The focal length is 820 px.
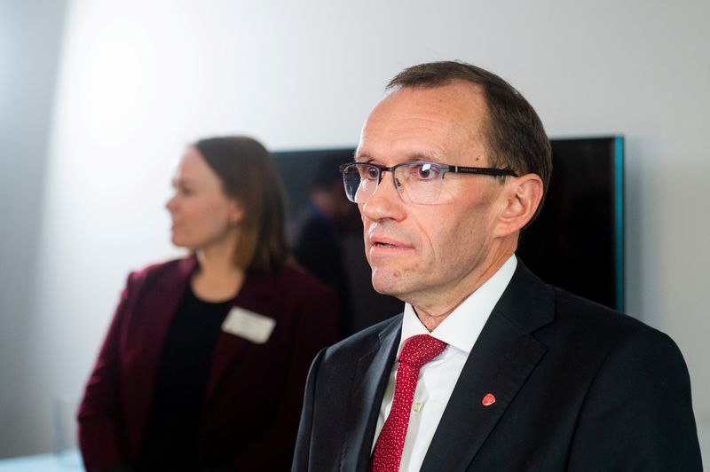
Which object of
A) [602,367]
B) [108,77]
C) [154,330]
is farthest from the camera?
[108,77]

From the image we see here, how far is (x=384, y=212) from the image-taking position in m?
1.42

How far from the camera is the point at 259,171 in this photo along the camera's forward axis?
3031 mm

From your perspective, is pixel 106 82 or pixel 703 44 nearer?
pixel 703 44

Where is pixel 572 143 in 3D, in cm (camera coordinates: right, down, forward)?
(65, -27, 242)

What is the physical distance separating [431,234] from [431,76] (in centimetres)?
30

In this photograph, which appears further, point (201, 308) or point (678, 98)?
point (201, 308)

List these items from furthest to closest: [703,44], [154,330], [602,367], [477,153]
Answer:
[154,330] → [703,44] → [477,153] → [602,367]

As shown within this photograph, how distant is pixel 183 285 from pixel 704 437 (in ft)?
5.87

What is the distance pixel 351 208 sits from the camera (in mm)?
3045

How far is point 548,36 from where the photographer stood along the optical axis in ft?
8.63

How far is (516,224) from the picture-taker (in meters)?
1.50

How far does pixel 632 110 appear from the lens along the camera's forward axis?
244cm

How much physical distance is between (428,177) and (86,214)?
12.5 feet

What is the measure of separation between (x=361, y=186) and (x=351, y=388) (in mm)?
382

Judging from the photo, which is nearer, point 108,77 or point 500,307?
point 500,307

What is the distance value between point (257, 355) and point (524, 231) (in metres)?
1.00

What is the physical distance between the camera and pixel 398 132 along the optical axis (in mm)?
1452

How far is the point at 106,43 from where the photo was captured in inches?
188

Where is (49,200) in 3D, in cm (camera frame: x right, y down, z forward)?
(-192, -22, 513)

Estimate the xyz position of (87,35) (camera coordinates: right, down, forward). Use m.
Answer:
(-1.61, -1.21, 4.93)

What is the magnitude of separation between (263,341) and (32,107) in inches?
124

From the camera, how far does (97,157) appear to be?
479 centimetres
